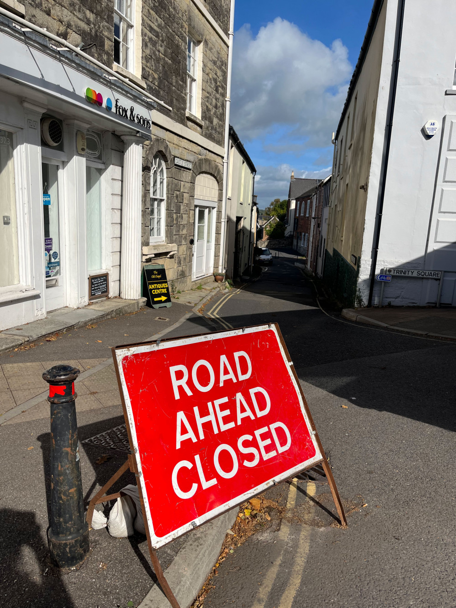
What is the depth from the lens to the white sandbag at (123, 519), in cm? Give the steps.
Edges: (125, 495), (119, 537)
Physical span across the view ~ 28.6 cm
Span in the image = sqrt((125 - 119)**2 + (537 - 495)**2) = 42 px
Focal length ~ 430 px
Distance from the camera = focal length * physical span / span in the image = 430 * 28.6 / 42 = 292.8 cm
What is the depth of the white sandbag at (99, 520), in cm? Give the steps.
Edges: (95, 509), (95, 529)
Physical span across the view ~ 14.3 cm
Span in the image = 529 - 509 = 20 px
Distance from the camera = focal length * physical span / span in the image = 430 * 14.3 / 20 = 307.4 cm
